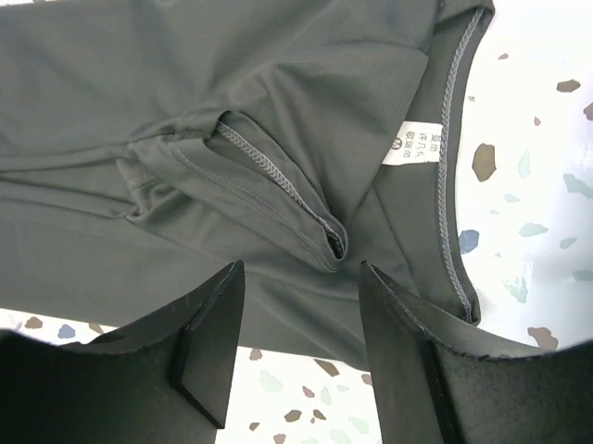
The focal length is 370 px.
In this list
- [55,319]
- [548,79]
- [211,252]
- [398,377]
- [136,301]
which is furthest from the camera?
[55,319]

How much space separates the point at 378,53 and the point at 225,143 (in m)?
0.106

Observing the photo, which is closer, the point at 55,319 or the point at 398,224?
the point at 398,224

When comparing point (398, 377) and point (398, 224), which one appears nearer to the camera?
point (398, 377)

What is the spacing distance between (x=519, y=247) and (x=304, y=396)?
0.167m

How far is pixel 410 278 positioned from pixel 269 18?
0.579ft

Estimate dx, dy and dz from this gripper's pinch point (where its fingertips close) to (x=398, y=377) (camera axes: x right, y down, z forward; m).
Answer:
(0.025, 0.019, -0.061)

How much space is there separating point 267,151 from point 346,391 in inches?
6.54

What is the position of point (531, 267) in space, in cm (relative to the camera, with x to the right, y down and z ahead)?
(12.8, 2.3, 20.4)

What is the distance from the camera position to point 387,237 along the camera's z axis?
219 millimetres

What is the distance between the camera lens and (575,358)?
36mm

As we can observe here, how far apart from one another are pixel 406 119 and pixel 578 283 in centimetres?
13.2

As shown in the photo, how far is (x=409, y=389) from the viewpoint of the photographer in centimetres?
8.0

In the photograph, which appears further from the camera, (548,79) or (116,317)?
(116,317)

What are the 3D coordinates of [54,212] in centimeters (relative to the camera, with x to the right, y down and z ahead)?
(-18.8, -1.2, 27.1)

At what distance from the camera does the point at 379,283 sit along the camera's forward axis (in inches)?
4.63

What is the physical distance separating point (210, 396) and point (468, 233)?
0.169 m

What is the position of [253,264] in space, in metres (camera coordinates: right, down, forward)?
(-0.033, 0.024, 0.242)

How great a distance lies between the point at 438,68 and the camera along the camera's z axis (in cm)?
19.7

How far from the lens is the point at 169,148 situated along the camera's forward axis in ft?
0.756

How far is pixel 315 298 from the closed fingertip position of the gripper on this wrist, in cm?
9.2

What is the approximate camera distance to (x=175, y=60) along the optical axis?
230 mm

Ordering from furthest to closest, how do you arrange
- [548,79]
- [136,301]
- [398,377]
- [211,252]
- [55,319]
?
1. [55,319]
2. [136,301]
3. [211,252]
4. [548,79]
5. [398,377]

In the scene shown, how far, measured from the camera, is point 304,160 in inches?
8.74

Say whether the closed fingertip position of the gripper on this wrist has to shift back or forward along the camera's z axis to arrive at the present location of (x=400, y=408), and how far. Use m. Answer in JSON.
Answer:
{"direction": "back", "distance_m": 0.063}

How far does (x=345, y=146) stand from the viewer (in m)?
0.216

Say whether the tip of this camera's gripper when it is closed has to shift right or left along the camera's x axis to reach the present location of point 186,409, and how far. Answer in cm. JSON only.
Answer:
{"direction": "left", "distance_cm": 2.4}
